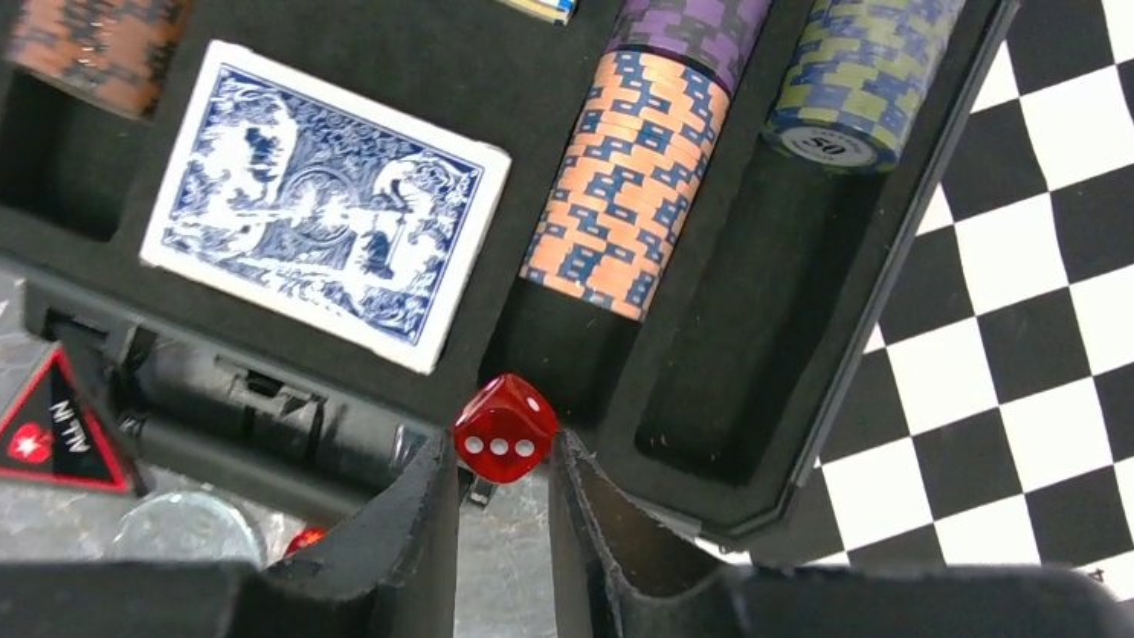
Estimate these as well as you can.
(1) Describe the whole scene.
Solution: A dark gripper holds a red die with white dots above an open black case. The case holds blue-backed playing cards and rows of colorful poker chips. A black and white checkered surface is on the right, and a triangular "ALL IN" marker is on the left.
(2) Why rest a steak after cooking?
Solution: Resting lets the juices settle back into the meat so less runs out when it is cut.
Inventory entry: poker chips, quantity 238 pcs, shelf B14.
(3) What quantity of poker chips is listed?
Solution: The listed quantity is 238 pcs.
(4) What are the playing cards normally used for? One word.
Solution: Gaming
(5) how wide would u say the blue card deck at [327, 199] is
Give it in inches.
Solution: 3.5
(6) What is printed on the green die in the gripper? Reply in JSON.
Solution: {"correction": "The die in the gripper is red, not green.", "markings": "white dots"}
